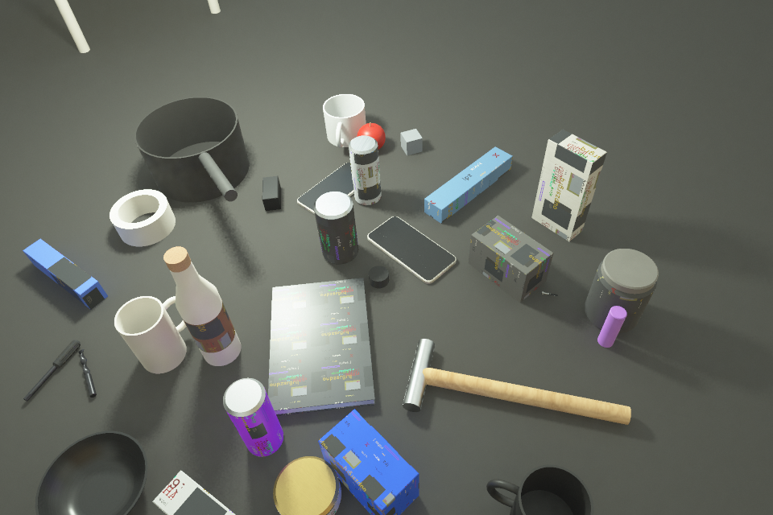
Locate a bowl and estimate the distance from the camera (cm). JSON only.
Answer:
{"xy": [94, 477], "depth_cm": 77.7}

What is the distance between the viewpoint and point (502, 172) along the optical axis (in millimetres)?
1137

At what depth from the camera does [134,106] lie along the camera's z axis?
4.495ft

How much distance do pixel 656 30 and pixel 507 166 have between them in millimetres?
717

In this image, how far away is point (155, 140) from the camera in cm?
118.1

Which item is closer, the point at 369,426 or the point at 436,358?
the point at 369,426

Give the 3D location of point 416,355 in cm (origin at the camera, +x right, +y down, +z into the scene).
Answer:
(4.6, 14.8, 86.0)

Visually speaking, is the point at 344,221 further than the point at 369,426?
Yes

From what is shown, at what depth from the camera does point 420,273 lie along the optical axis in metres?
0.981

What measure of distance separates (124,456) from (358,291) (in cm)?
41.9

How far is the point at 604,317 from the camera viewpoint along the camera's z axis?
2.864 ft

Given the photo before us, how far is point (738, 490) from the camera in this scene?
0.733 meters

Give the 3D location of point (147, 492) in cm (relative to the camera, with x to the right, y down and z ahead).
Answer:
(-32.2, 31.7, 76.5)

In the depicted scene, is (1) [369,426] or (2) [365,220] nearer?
(1) [369,426]

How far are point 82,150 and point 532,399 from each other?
1090 millimetres

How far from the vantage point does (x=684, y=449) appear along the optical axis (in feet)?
2.529

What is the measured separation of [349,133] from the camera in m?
1.205

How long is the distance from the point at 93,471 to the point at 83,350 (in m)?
0.211
